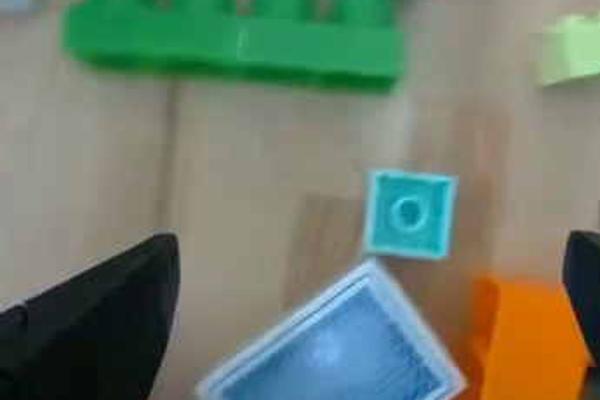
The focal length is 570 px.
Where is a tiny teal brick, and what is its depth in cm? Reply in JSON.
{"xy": [409, 214], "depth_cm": 22.1}
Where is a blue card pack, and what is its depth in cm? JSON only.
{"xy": [329, 369], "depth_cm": 22.4}
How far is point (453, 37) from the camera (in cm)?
24.1
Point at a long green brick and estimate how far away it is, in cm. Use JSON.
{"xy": [233, 30], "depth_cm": 20.7}
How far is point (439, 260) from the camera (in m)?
0.242
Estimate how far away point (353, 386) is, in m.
0.224
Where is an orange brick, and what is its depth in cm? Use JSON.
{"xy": [520, 352], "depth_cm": 21.1}
